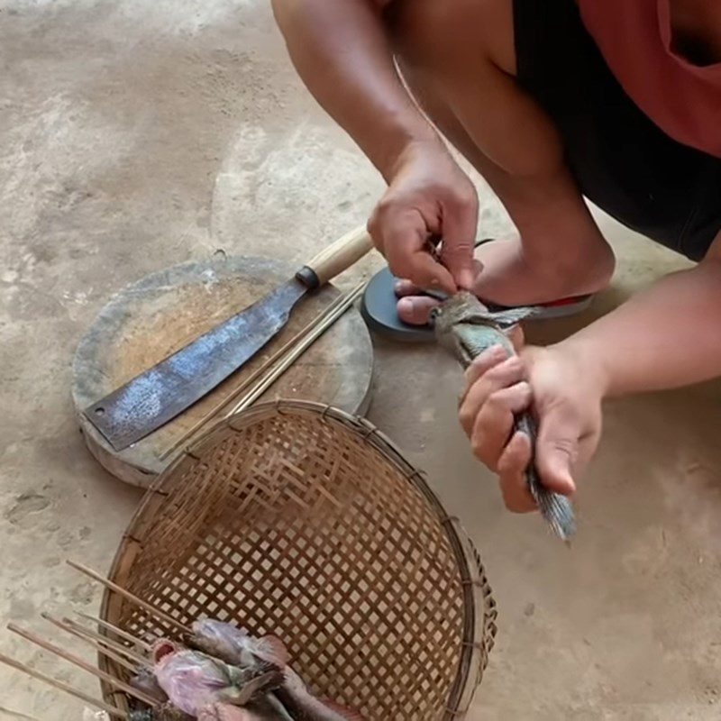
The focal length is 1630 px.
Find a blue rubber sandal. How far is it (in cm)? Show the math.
Position in the image: (406, 333)
Edges: (360, 309), (589, 305)
Apparent size = sqrt((589 - 360)^2 + (309 - 305)^2) = 229 px
Real size ≈ 26.7 cm
Distance = focal length * real size / apparent size = 1630 * 26.7 / 229 = 190.0 cm
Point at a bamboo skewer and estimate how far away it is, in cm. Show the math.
Position in the image: (250, 379)
Edges: (160, 459), (342, 296)
Apparent size = sqrt((342 - 160)^2 + (459 - 296)^2) = 244 px
Real size ≈ 27.1 cm
Distance = focal length * real size / apparent size = 1630 * 27.1 / 244 = 181.0 cm
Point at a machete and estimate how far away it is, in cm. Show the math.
Position in the image: (215, 351)
Edges: (104, 435), (369, 238)
Apparent size = sqrt((369 - 104)^2 + (435 - 238)^2) = 330 px
Real size ≈ 37.0 cm
Distance = focal length * real size / apparent size = 1630 * 37.0 / 330 = 182.8 cm
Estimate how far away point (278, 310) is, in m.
1.863
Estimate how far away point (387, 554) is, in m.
1.600
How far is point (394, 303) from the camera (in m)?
1.911
